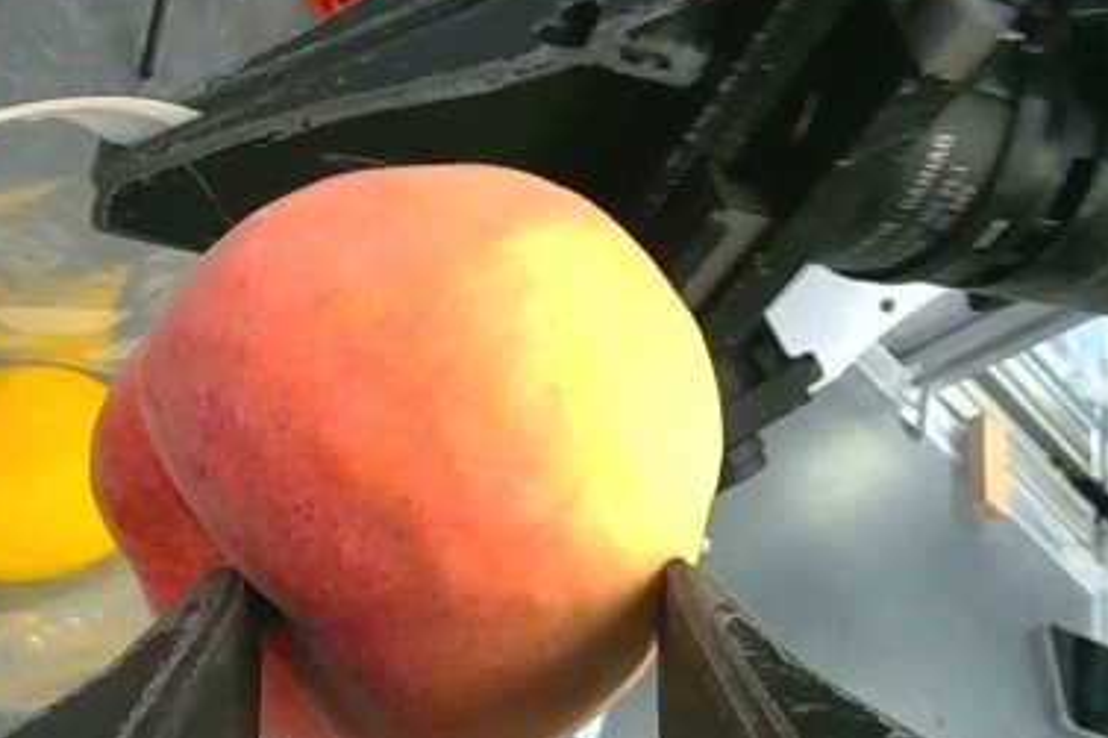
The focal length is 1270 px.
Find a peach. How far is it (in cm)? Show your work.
Pixel: (415, 416)
Endpoints: (241, 228), (614, 697)
Size in pixels = √((614 - 241)² + (697 - 228)²) = 599 px
Real size ≈ 6.4 cm
Distance = focal length · real size / size in pixels = 1270 · 6.4 / 599 = 13.6 cm
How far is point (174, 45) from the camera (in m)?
0.551
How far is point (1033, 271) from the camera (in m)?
0.234
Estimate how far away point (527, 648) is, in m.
0.129
